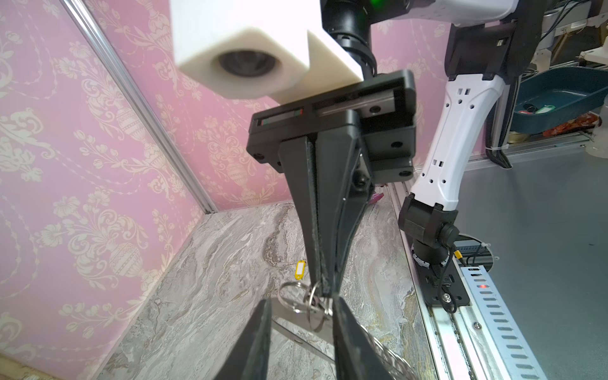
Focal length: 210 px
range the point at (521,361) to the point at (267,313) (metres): 0.432
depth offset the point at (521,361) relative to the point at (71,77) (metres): -0.246
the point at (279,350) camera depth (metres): 0.410
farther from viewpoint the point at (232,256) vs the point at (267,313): point at (232,256)
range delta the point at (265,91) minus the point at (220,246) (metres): -0.618
